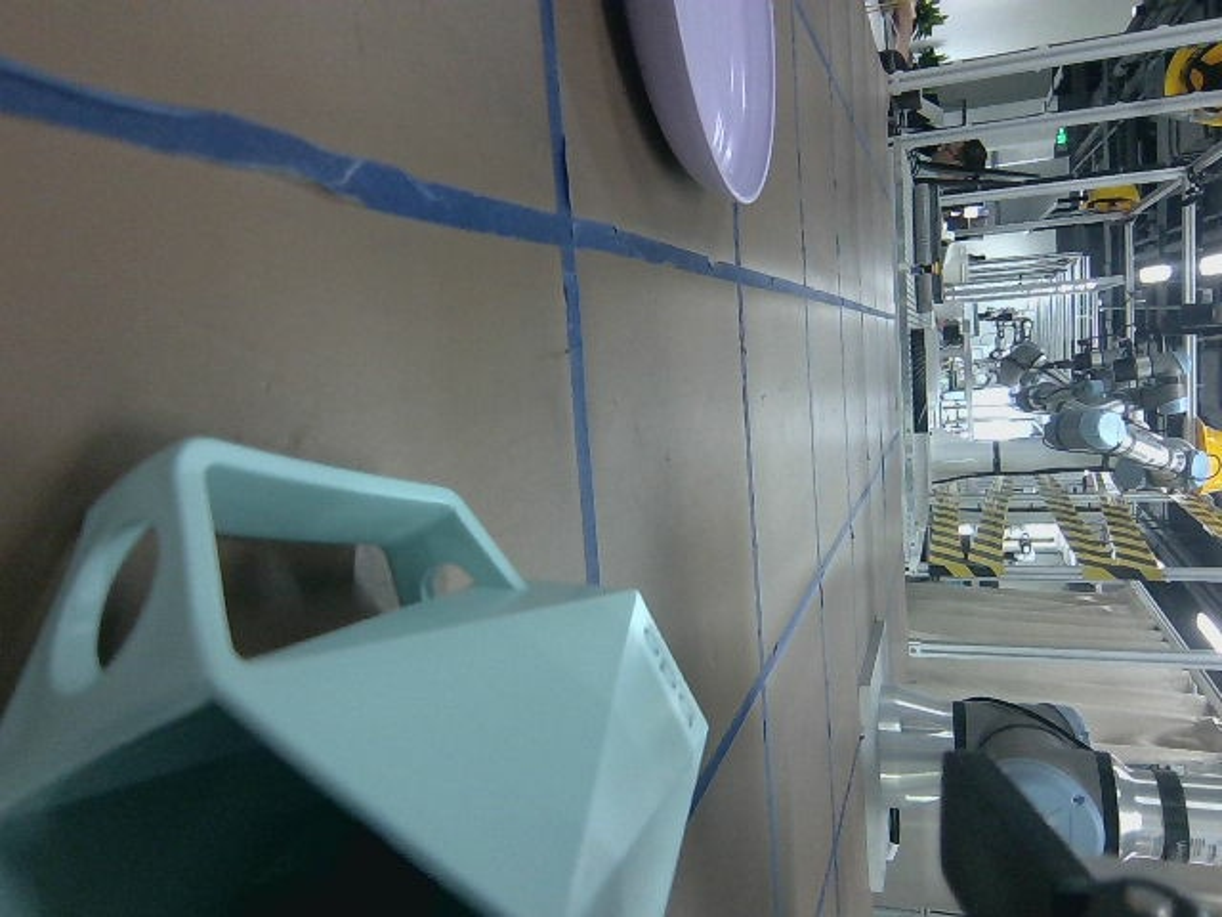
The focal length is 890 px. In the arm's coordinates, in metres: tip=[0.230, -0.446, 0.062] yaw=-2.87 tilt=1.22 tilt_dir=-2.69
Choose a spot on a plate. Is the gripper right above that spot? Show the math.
Plate: at (707, 52)
Where the gripper would land: (684, 779)
Offset right in the image ≈ 0.261 m
Offset up in the image ≈ 0.276 m
Image right, in the arm's axes = (cos(yaw), sin(yaw)) = (cos(-2.87), sin(-2.87)) = (-0.963, -0.268)
Image up, in the arm's axes = (-sin(yaw), cos(yaw)) = (0.268, -0.963)
Move = offset right × image right + offset up × image up = 0.261 × (-0.963, -0.268) + 0.276 × (0.268, -0.963) = (-0.177, -0.336) m
New position = tip + move = (0.230, -0.446) + (-0.177, -0.336) = (0.053, -0.782) m
Distance to move = √((-0.177)² + (-0.336)²) = 0.380 m
Lined up (within 0.02 m)? 0.380 ≥ 0.02, so no
